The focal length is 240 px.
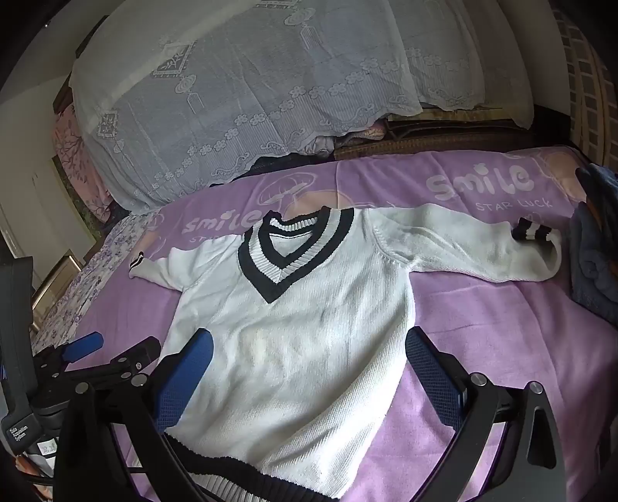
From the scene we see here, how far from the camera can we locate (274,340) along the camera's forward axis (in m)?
0.24

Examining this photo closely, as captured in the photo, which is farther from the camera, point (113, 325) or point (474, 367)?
point (113, 325)

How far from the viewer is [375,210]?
39.6 cm

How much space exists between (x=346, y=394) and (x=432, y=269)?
0.18 meters

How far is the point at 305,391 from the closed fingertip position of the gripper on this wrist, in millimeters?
109

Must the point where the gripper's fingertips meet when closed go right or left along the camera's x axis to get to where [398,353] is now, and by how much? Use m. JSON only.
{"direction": "right", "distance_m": 0.074}

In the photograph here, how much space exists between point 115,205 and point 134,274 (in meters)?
1.03

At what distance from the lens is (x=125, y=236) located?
823mm

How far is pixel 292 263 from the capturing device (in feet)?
1.15

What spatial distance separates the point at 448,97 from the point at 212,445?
2.777ft

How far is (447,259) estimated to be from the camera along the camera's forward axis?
0.847 feet

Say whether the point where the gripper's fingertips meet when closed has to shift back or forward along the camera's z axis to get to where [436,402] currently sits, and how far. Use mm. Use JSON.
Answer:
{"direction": "back", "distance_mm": 57}

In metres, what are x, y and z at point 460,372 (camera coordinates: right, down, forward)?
(0.055, 0.040, 0.068)

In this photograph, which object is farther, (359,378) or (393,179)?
(393,179)

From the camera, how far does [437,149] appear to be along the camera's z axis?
0.58m

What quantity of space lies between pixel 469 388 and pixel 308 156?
79.0 centimetres

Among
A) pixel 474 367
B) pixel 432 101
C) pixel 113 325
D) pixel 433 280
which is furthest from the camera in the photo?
pixel 432 101

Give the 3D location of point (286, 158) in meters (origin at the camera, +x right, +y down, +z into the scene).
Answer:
(-0.082, -0.358, 0.759)

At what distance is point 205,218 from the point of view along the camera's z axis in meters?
0.59

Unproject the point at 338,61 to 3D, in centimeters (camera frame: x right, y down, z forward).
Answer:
(7.8, -56.2, 48.2)

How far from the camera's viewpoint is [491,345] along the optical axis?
168 mm

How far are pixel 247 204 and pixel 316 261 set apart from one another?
0.34m

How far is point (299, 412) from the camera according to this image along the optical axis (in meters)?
0.18

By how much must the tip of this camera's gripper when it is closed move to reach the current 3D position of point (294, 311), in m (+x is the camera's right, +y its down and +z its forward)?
(-0.020, 0.020, 0.149)

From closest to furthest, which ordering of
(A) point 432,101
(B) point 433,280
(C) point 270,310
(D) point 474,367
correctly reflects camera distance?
(D) point 474,367
(B) point 433,280
(C) point 270,310
(A) point 432,101

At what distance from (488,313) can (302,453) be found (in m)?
0.22

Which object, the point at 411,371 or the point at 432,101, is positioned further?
the point at 432,101
